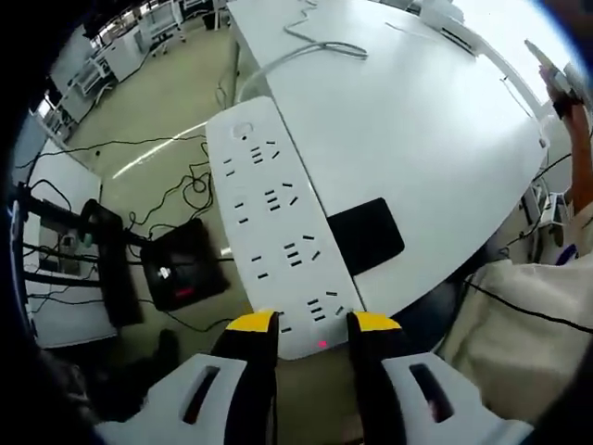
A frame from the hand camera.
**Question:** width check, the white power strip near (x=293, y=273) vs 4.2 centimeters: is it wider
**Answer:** yes

